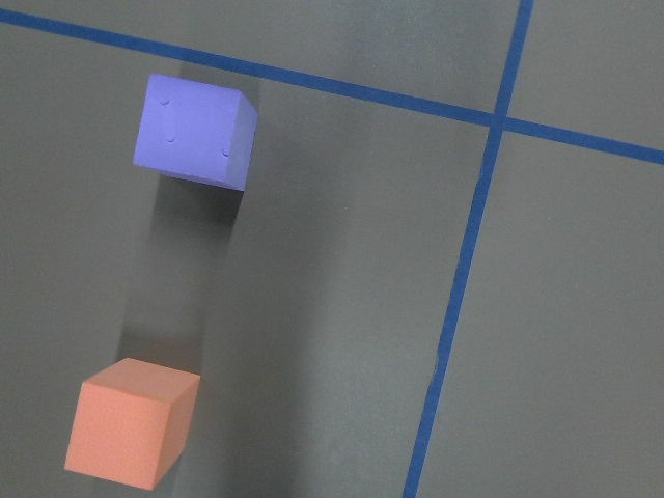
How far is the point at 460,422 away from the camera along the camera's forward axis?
37.2cm

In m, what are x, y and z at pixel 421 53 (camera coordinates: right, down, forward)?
(0.069, -0.149, 0.367)

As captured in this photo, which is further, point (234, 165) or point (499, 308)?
point (499, 308)

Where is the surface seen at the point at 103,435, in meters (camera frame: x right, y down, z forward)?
(-0.150, 0.123, 0.312)

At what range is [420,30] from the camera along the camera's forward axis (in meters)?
0.367

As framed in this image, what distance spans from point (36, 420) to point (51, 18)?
318mm

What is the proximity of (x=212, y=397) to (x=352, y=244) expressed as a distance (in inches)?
6.42

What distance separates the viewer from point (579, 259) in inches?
14.47

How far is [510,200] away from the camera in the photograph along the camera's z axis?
14.49 inches

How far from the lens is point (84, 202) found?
1.228ft

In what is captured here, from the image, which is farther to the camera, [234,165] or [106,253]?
[106,253]

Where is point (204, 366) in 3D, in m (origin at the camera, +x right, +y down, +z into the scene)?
(-0.100, 0.094, 0.375)

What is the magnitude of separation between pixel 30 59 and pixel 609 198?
0.462 m

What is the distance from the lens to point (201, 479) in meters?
0.377

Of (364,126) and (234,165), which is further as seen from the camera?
(364,126)

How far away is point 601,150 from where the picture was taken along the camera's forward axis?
36.6 cm

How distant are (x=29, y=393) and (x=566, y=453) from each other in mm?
425

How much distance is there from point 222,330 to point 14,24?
291mm

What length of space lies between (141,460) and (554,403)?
0.303 meters

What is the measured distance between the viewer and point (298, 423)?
37.5 cm

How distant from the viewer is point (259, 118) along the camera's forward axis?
0.371 m
